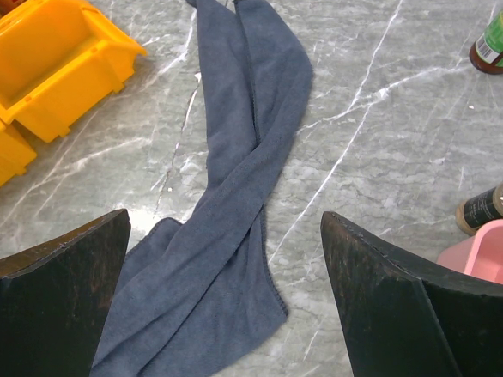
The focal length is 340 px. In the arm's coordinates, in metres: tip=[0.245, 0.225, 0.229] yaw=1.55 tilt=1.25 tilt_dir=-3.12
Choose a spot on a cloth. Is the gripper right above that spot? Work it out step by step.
Cloth: at (196, 303)
Where the gripper would land: (254, 269)
Gap right in the image ≈ -0.058 m
Gap up in the image ≈ -0.033 m
Image right, in the arm's axes = (cos(yaw), sin(yaw)) = (cos(1.55), sin(1.55)) = (0.021, 1.000)
Image up, in the arm's axes = (-sin(yaw), cos(yaw)) = (-1.000, 0.021)
Move = gap right × image right + gap up × image up = -0.058 × (0.021, 1.000) + (-0.033) × (-1.000, 0.021) = (0.032, -0.059) m
New position = tip + move = (0.245, 0.225) + (0.032, -0.059) = (0.277, 0.166) m
Distance to move = √(0.032² + (-0.059)²) = 0.067 m
Lined up (within 0.02 m)? 0.067 ≥ 0.02, so no
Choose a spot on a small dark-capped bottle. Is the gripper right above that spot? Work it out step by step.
Small dark-capped bottle: at (482, 209)
Where the gripper would land: (254, 269)
Gap right in the image ≈ 0.213 m
Gap up in the image ≈ 0.048 m
Image right, in the arm's axes = (cos(yaw), sin(yaw)) = (cos(1.55), sin(1.55)) = (0.021, 1.000)
Image up, in the arm's axes = (-sin(yaw), cos(yaw)) = (-1.000, 0.021)
Move = gap right × image right + gap up × image up = 0.213 × (0.021, 1.000) + 0.048 × (-1.000, 0.021) = (-0.044, 0.214) m
New position = tip + move = (0.245, 0.225) + (-0.044, 0.214) = (0.201, 0.439) m
Distance to move = √((-0.044)² + 0.214²) = 0.218 m
Lined up (within 0.02 m)? 0.218 ≥ 0.02, so no
